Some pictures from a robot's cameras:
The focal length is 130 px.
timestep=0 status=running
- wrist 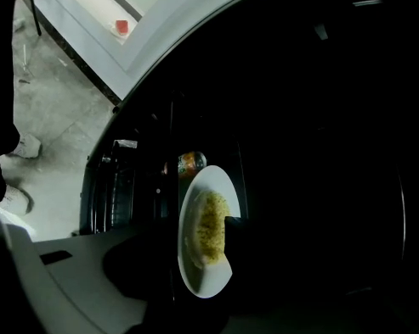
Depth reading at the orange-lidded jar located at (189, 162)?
32.1 cm
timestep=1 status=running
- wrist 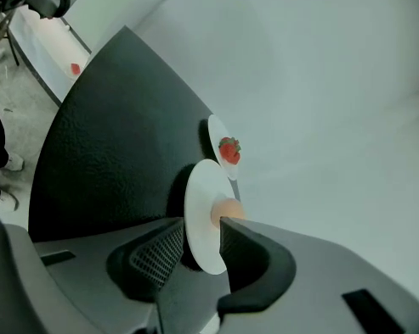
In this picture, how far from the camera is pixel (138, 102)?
10.6 cm
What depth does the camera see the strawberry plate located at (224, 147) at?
25.3 cm
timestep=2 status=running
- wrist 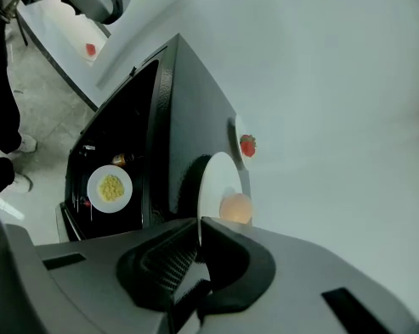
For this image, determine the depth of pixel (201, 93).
16.5 cm
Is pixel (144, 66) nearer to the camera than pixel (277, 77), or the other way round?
Pixel (144, 66)
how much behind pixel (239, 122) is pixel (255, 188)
40.3 cm
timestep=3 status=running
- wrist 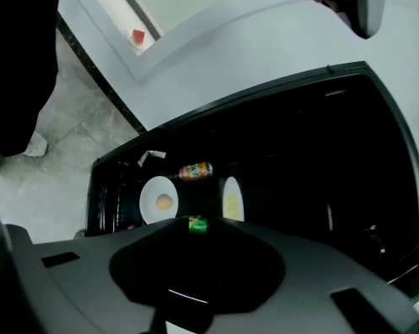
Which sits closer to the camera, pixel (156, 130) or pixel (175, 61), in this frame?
Pixel (156, 130)
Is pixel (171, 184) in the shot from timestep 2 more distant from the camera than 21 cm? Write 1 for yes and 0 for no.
0
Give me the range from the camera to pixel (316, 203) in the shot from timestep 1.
48.7 cm
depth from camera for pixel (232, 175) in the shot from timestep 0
32.4 cm
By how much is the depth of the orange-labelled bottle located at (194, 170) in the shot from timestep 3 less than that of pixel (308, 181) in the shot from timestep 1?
9.9 cm
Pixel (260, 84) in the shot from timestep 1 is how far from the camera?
46.4 cm
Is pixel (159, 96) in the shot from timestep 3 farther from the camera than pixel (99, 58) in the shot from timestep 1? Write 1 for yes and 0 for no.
1
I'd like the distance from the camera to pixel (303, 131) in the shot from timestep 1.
61.7 cm
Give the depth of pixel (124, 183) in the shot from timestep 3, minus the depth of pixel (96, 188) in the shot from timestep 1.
56.3 cm
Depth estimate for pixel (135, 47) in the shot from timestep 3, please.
41.1 cm
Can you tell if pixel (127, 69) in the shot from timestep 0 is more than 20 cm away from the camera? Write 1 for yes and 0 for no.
1
